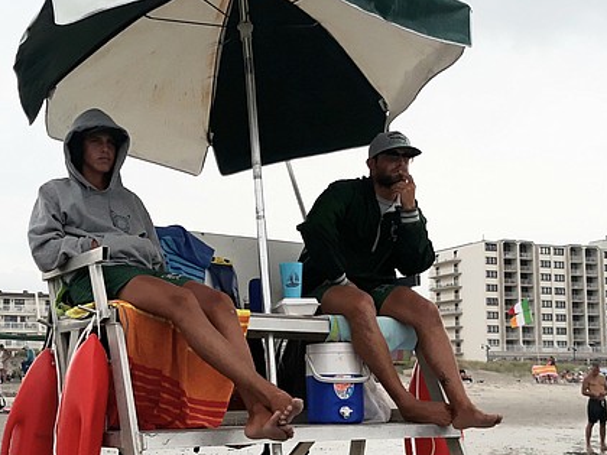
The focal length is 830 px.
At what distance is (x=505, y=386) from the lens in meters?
44.8

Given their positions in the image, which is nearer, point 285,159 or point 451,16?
point 451,16

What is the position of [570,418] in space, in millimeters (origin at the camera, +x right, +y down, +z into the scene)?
(8167, 5844, 25268)

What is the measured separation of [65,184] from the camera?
132 inches

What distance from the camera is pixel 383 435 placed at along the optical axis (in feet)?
9.26

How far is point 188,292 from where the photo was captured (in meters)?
2.76

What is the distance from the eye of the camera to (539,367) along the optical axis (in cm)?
5330

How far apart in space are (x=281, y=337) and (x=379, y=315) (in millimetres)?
399

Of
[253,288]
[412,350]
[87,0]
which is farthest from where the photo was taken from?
[253,288]

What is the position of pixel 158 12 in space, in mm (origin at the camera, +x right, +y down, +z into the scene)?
(-670, -990, 3919)

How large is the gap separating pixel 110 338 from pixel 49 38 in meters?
1.42

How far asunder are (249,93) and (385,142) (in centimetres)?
76

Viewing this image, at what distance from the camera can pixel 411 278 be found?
12.1 feet

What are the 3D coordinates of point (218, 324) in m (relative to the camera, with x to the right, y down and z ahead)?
(-0.28, 0.32, 2.77)

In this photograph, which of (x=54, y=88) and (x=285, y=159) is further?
(x=285, y=159)

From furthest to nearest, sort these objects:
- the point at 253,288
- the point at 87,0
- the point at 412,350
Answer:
the point at 253,288
the point at 412,350
the point at 87,0

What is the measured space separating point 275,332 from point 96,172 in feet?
3.54

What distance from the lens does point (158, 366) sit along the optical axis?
9.57ft

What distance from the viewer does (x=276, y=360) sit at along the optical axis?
11.8 feet

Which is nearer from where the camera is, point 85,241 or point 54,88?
point 85,241

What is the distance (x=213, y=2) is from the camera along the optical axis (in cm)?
401

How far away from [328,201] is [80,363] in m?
1.31

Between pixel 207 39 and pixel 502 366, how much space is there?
195 ft
